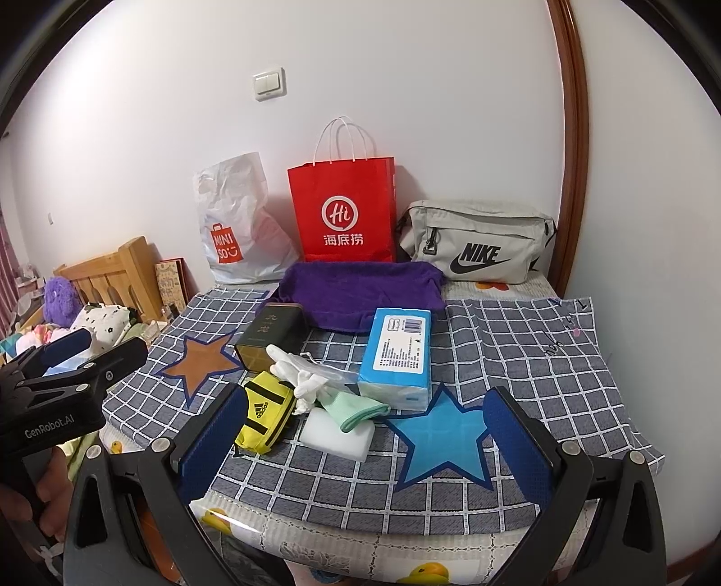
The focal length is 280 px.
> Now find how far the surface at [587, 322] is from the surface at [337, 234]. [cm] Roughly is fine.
approx. 62 centimetres
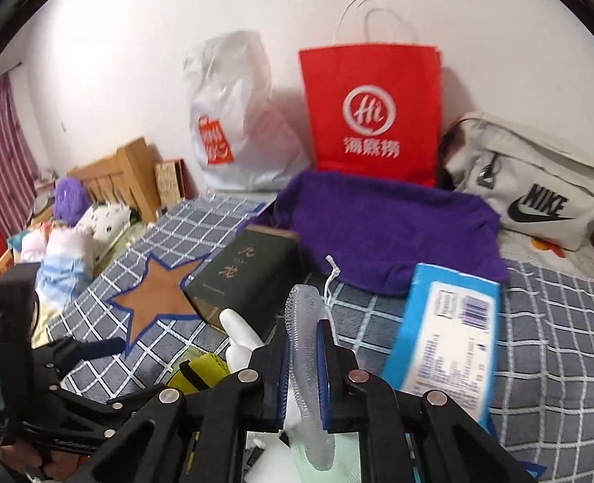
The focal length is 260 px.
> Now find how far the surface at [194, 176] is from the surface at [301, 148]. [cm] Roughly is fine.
approx. 51 centimetres
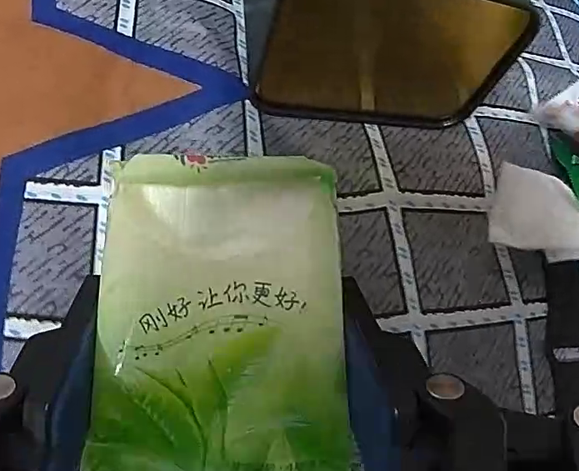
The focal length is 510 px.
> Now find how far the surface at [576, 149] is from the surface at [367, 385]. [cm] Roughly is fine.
approx. 14 centimetres
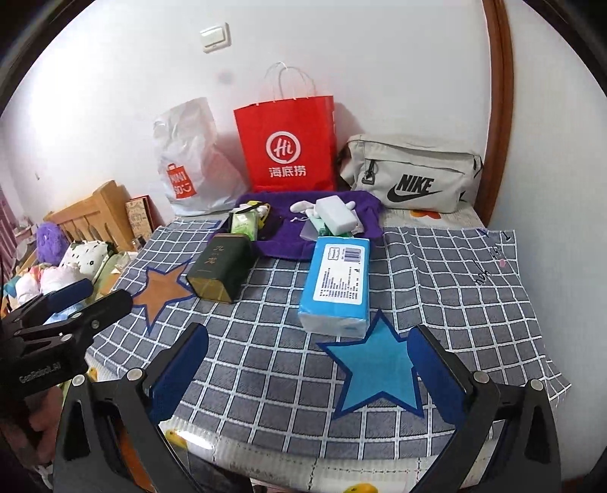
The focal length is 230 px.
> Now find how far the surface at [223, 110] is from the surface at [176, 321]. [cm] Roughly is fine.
approx. 59 centimetres
